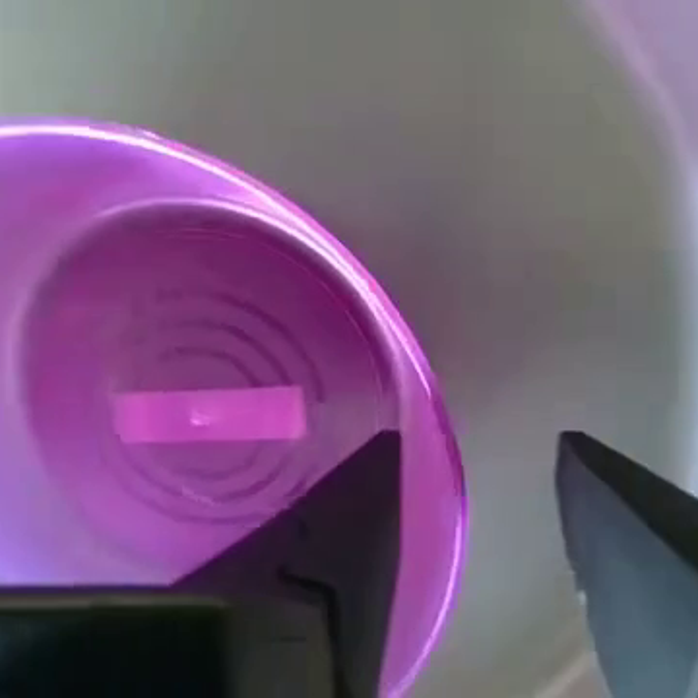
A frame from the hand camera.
Prompt: What's the horizontal offset of the round grey plate at pixel (625, 231) from the tool tip in this view?
Response: right: 3 centimeters

Prompt: Determine the left-right offset of the purple bowl at pixel (179, 388) from the fingertips.
Response: left: 7 centimeters

Prompt: how far forward along the approach axis is the round grey plate at pixel (625, 231) relative to the finger tips
Response: 4 centimeters

Prompt: In the wrist-mounted camera's picture, how far above or below the tool's aim does the round grey plate at pixel (625, 231) appear?
Response: up: 3 centimeters

Prompt: How much does the wrist need to advance for the fingertips to be even with the purple bowl at pixel (179, 388)?
Response: 3 centimeters

